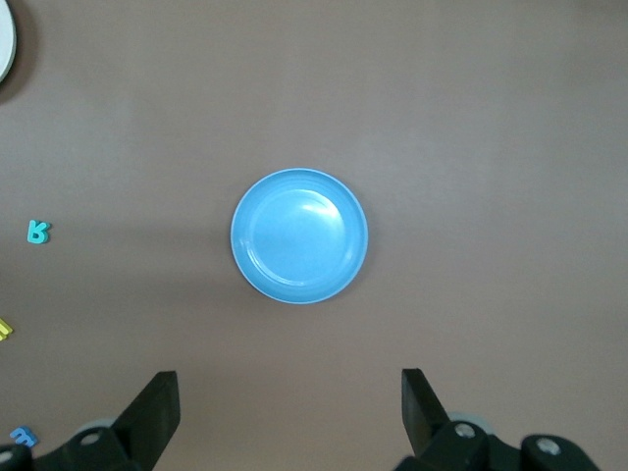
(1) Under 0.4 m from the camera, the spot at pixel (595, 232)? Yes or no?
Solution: No
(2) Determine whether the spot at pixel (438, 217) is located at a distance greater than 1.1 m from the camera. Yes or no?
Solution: No
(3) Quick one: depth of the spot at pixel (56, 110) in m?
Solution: I'd estimate 0.56 m.
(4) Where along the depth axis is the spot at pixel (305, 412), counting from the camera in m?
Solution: Depth: 0.59 m.
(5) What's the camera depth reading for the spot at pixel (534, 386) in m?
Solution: That's 0.58 m.
